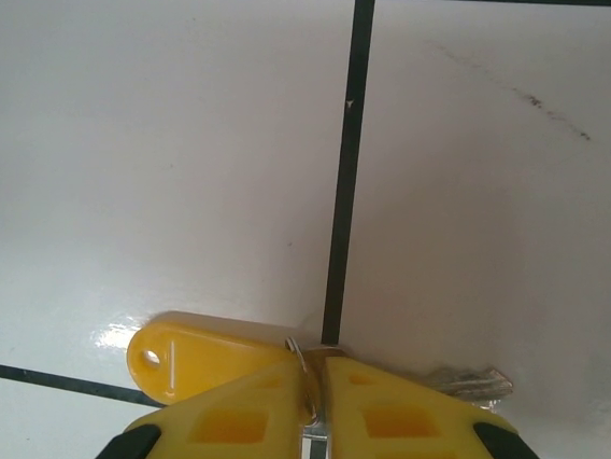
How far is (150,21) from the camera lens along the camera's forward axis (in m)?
0.091

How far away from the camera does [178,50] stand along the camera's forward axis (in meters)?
0.091

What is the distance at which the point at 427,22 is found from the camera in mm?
83

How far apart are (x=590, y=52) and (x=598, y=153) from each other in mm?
19

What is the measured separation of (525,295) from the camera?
0.295ft

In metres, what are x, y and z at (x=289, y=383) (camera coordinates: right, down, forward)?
(-0.003, 0.028, 0.078)

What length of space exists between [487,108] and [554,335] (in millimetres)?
50

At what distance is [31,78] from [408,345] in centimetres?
10.7

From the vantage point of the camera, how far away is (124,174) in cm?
9.9

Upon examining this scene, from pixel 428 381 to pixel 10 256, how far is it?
108 millimetres

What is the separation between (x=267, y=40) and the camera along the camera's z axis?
0.088 m

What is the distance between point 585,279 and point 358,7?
0.238ft

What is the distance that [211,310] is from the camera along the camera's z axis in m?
0.102

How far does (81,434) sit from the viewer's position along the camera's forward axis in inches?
4.56

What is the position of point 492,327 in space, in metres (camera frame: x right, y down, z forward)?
(0.041, 0.021, 0.092)

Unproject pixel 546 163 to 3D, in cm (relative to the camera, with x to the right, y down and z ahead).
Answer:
(4.8, -1.3, 8.4)

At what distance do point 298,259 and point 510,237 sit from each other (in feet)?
0.149

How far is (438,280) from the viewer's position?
0.303ft
